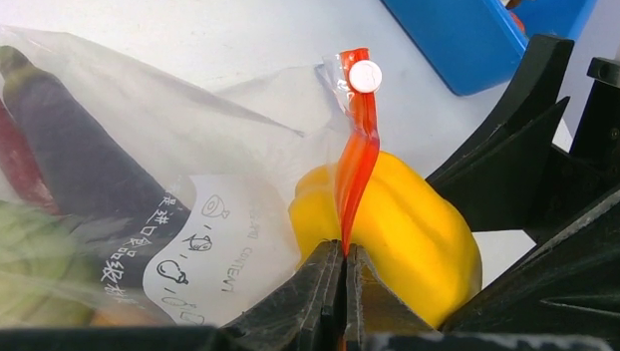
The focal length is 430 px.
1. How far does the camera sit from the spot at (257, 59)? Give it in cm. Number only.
42.1
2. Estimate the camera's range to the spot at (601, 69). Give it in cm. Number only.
17.8
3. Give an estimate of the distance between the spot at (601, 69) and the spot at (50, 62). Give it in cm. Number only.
34.3
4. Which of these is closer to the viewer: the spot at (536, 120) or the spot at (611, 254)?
spot at (611, 254)
